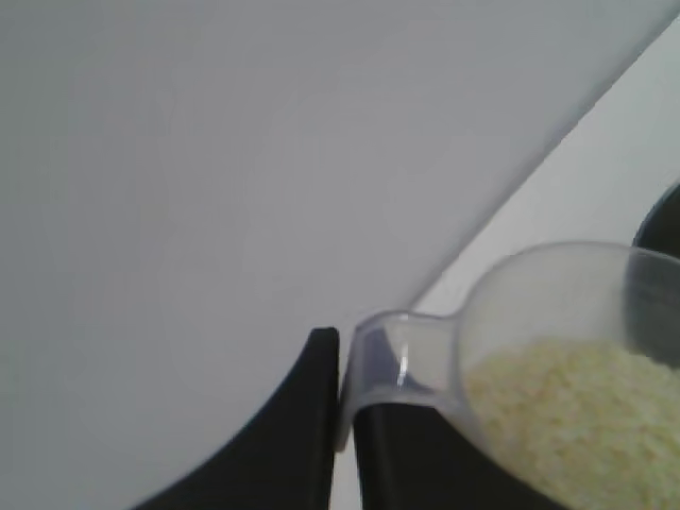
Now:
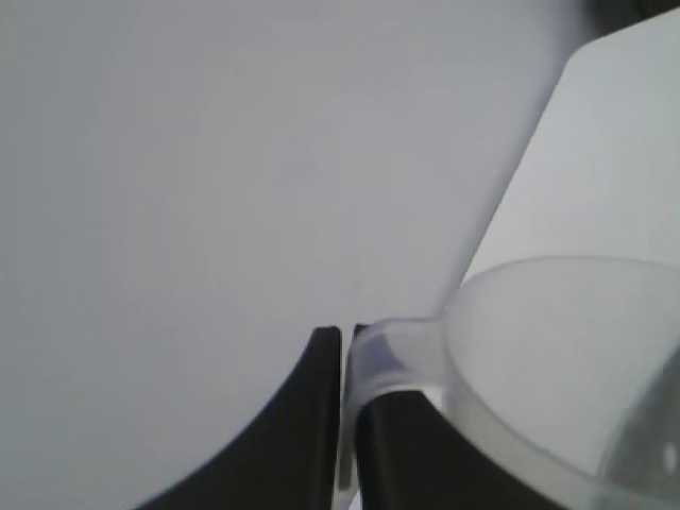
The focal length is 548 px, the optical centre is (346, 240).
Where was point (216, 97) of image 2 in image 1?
out of view
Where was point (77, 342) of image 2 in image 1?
[209, 160]
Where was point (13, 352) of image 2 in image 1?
[162, 159]
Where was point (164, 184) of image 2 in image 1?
[285, 38]
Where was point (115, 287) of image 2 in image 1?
[241, 120]
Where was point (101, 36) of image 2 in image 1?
out of view
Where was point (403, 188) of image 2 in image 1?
[502, 70]
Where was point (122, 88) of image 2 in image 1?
out of view
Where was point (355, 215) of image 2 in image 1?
[453, 89]
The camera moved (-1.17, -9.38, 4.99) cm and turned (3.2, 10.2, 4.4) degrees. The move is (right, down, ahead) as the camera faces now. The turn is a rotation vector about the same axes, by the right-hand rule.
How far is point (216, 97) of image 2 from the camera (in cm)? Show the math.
Match in image 1: out of view, so can't triangulate
Depth ≈ 40.5 cm
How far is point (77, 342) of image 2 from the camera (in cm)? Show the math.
Match in image 1: (209, 160)
Lens distortion: small
With the camera's turn undone = (209, 160) rotated by (-3.2, -10.2, -4.4) degrees = (96, 202)
Shift in y = 202 - 342 = -140 px
Pixels from centre = 202 - 240 = -38 px
Depth = (focal length · move down - pixels from centre · move ahead) / shift = (548 · (-9.38) - (-38) · 4.99) / (-140) = (-5140.24 - (-189.62)) / (-140) = -4950.62 / (-140) = 35.4 cm
